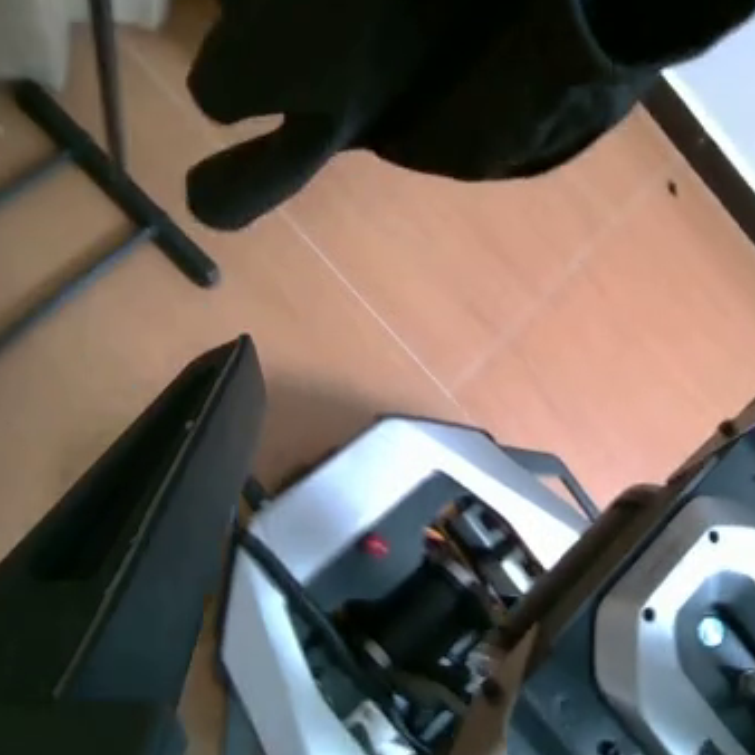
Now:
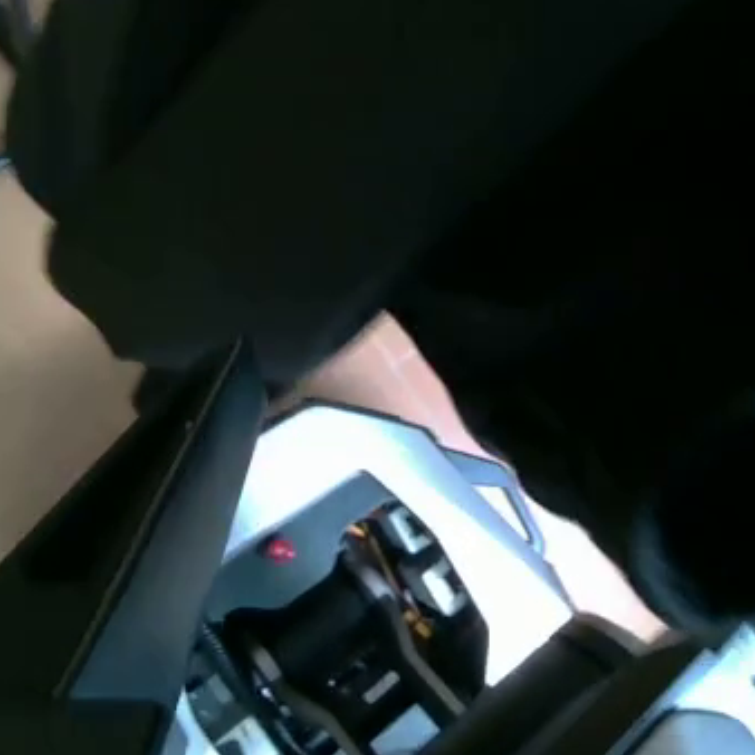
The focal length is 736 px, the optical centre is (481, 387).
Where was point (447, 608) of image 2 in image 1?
[525, 590]
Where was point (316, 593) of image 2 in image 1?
[409, 584]
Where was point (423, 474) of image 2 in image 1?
[491, 471]
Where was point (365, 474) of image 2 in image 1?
[440, 474]
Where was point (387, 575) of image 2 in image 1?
[468, 567]
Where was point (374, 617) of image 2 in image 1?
[465, 603]
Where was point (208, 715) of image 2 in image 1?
[333, 701]
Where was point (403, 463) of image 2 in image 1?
[472, 462]
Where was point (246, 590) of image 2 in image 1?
[352, 583]
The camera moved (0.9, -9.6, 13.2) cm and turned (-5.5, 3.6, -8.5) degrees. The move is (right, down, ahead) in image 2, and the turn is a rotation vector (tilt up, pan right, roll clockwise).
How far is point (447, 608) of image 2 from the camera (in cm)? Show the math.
Match in image 1: (525, 590)
Lens distortion: small
With the camera's turn undone = (525, 590) rotated by (5.5, -3.6, 8.5) degrees = (454, 517)
Parallax in y = 517 - 608 = -91 px
Pixels from centre = 517 - 387 = 130 px
Depth = (focal length * move down - pixels from centre * move ahead) / parallax = (736 * (-9.6) - 130 * 13.2) / (-91) = (-7065.6 - 1716) / (-91) = -8781.6 / (-91) = 96.5 cm
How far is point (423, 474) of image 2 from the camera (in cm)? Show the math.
Match in image 1: (491, 471)
Lens distortion: small
With the camera's turn undone = (491, 471) rotated by (5.5, -3.6, 8.5) degrees = (438, 397)
Parallax in y = 397 - 474 = -77 px
Pixels from centre = 397 - 387 = 10 px
Depth = (focal length * move down - pixels from centre * move ahead) / parallax = (736 * (-9.6) - 10 * 13.2) / (-77) = (-7065.6 - 132) / (-77) = -7197.6 / (-77) = 93.5 cm
